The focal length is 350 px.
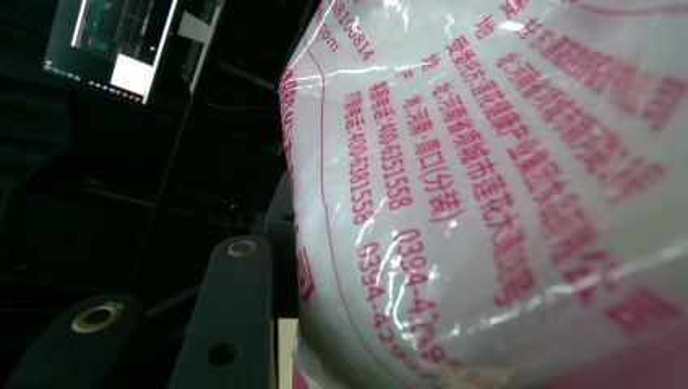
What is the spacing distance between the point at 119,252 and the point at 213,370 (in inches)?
65.74

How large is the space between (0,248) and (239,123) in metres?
1.10

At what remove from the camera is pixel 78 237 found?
1.37 metres

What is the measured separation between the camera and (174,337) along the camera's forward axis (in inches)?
2.81

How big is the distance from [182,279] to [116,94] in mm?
916

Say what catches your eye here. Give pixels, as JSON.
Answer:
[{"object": "bag", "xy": [487, 201]}]

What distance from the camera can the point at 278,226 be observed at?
0.10 m

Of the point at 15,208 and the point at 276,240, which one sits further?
the point at 15,208

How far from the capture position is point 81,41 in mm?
1501

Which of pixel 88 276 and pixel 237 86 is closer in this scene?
pixel 88 276

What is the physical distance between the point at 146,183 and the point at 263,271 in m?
2.07

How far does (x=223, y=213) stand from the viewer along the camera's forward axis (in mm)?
1961

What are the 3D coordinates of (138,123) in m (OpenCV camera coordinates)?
(-0.998, -0.345, 1.702)

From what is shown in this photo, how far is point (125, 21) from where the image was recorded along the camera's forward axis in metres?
1.52

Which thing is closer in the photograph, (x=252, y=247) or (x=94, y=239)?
(x=252, y=247)

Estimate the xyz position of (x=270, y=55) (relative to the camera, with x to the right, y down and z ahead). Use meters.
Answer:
(-0.338, -0.636, 1.606)

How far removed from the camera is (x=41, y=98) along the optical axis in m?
1.72

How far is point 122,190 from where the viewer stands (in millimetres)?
1782
